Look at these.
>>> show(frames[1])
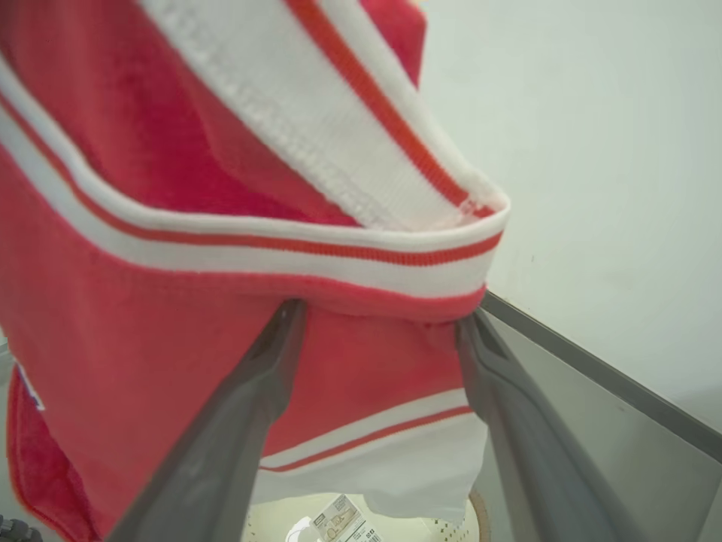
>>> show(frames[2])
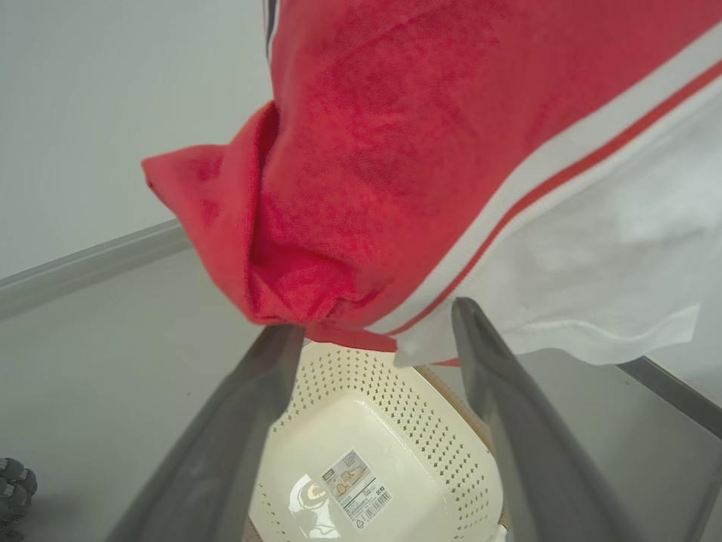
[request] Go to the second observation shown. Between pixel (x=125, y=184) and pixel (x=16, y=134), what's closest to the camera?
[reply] pixel (x=16, y=134)
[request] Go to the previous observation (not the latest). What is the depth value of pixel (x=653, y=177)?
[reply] 41.7 centimetres
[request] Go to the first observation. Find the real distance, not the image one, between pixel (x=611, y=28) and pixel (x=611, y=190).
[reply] 18.7 centimetres
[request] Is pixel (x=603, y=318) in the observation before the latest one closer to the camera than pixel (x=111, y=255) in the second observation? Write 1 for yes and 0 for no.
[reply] 1
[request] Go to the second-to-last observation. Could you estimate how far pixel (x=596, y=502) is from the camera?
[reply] 5.1 centimetres
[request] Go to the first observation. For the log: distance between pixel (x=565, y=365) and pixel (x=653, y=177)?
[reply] 36.4 centimetres
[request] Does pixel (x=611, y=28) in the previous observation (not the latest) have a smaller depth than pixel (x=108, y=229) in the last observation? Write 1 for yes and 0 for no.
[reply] 1
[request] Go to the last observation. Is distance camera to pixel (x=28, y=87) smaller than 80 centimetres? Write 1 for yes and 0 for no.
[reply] 1
